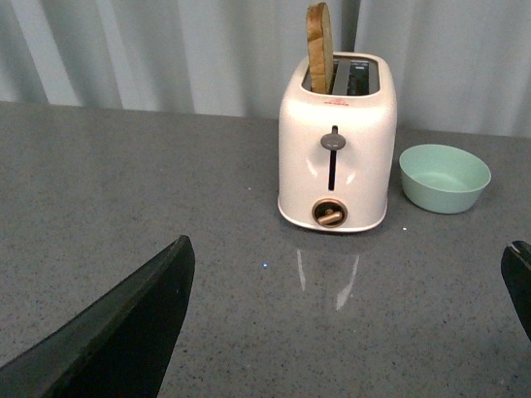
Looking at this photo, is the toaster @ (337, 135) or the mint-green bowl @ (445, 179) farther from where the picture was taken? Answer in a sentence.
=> Of the toaster @ (337, 135) and the mint-green bowl @ (445, 179), the more distant from the viewpoint is the mint-green bowl.
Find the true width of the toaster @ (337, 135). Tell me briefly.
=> The real-world width of the toaster @ (337, 135) is close to 0.120m.
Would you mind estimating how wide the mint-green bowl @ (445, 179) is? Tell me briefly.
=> The mint-green bowl @ (445, 179) is approximately 0.113m in width.
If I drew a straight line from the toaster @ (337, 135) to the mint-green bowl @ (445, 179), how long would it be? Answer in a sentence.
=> Going straight from the toaster @ (337, 135) to the mint-green bowl @ (445, 179) covers 0.269m.
